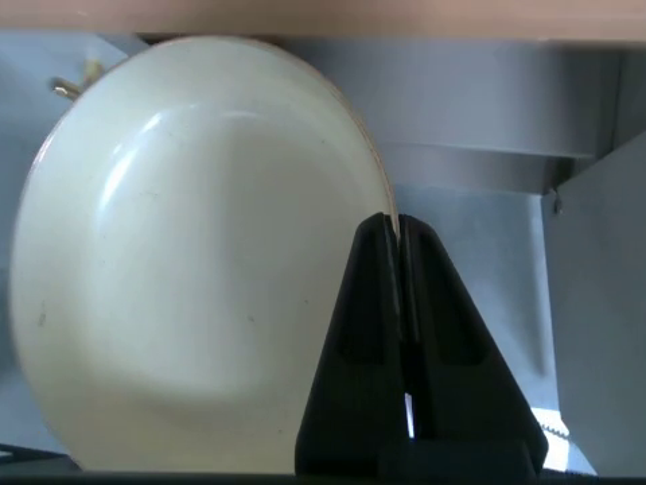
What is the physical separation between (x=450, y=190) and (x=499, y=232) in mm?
131

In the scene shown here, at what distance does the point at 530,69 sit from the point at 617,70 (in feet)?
0.31

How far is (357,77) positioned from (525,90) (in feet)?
0.70

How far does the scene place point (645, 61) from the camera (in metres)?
0.39

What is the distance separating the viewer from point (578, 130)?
0.49 metres

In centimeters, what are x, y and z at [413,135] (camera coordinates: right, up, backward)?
(11.7, 13.6, -55.3)

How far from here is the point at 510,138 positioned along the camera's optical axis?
0.52 metres

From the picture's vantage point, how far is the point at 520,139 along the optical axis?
51.3 centimetres

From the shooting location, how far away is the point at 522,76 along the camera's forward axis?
0.52 metres

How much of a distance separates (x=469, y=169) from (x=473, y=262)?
0.21m

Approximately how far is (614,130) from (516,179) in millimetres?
280

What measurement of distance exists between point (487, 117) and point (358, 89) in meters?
0.17

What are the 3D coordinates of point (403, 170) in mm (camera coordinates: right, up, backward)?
(152, 134, -816)

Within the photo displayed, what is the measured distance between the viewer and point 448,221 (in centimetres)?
89.6

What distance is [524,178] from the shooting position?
748mm

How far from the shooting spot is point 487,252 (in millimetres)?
873

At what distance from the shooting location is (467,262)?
2.904 ft

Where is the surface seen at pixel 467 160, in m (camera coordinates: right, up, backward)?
(0.263, 0.147, -0.778)
